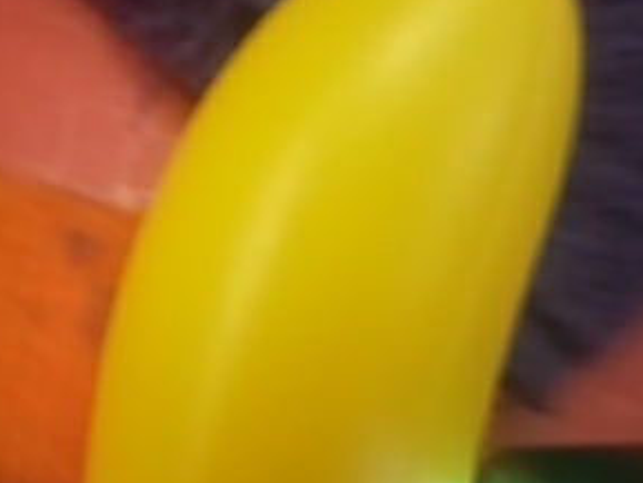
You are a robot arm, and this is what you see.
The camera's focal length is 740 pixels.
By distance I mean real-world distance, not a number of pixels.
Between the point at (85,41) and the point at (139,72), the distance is 0.7 cm.
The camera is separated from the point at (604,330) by 7.3 cm.
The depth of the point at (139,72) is 8.1 cm.
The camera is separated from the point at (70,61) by 8.0 cm.
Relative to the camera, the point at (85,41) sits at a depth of 8.1 cm.
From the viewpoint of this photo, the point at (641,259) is 7.3 cm away.
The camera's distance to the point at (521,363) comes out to 7.4 cm.
